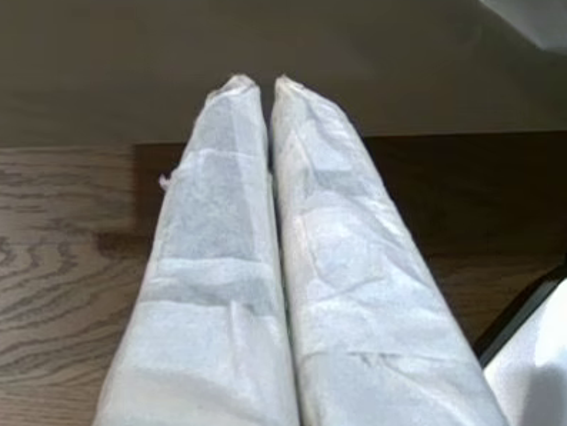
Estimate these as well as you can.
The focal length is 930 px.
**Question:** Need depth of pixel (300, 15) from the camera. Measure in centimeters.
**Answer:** approximately 30.2 cm

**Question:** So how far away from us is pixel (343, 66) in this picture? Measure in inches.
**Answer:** approximately 14.1 in

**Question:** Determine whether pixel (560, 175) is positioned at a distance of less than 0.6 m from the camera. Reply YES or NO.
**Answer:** NO

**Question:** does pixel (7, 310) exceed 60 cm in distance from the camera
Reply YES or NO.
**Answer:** YES

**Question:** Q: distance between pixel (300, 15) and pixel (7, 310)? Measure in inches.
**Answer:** approximately 24.0 in

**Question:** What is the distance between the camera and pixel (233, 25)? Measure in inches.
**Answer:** approximately 12.1 in

